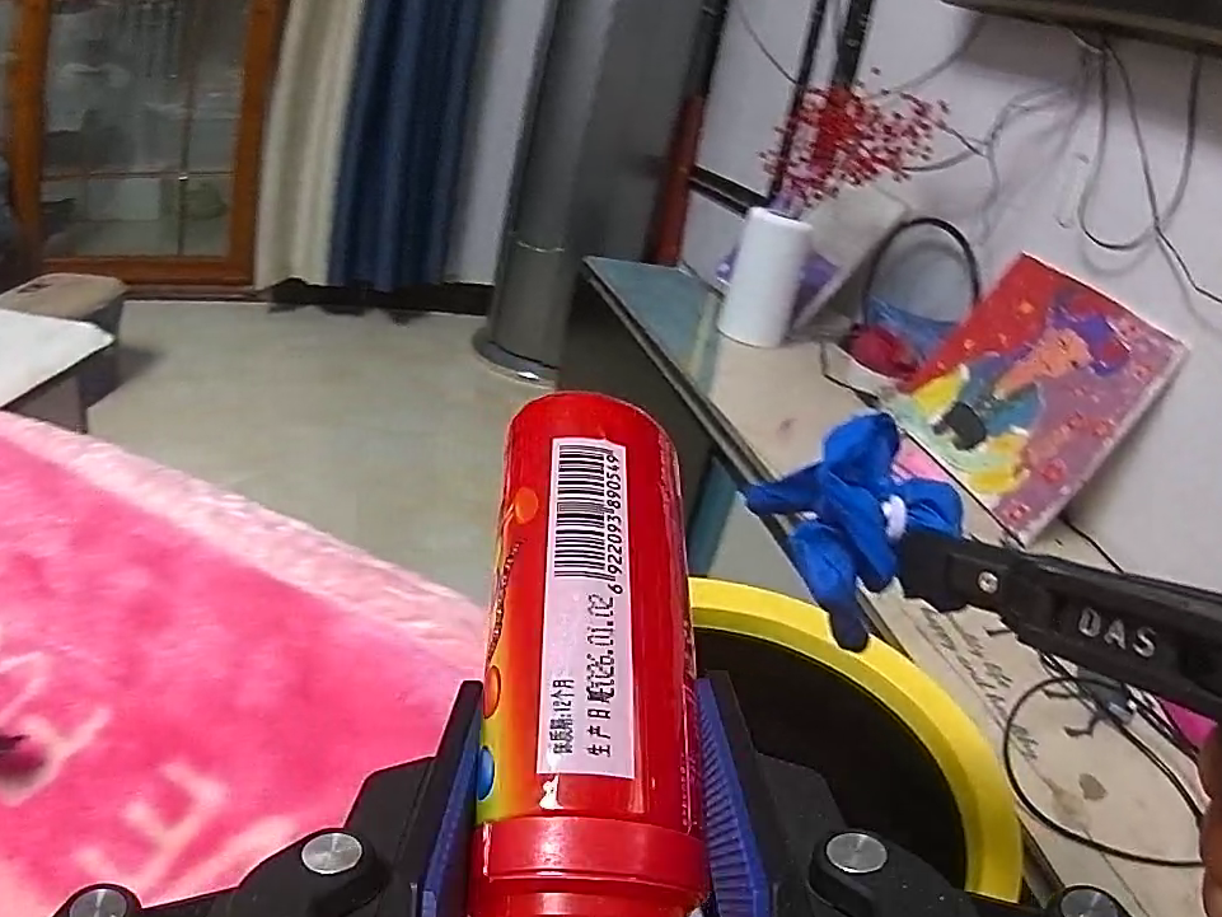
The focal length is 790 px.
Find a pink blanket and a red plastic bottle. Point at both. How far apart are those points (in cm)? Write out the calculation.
Pink blanket: at (206, 668), depth ≈ 25.0 cm
Red plastic bottle: at (588, 852), depth ≈ 8.6 cm
Difference across the image ≈ 13.4 cm
Depth difference = 25.0 - 8.6 = 16.4 cm
Straight-line distance = √(difference across the image² + depth difference²) = √(13.4² + 16.4²) = 21.2 cm
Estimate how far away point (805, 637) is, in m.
0.425
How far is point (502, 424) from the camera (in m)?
1.717
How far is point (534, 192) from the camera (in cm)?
177.2
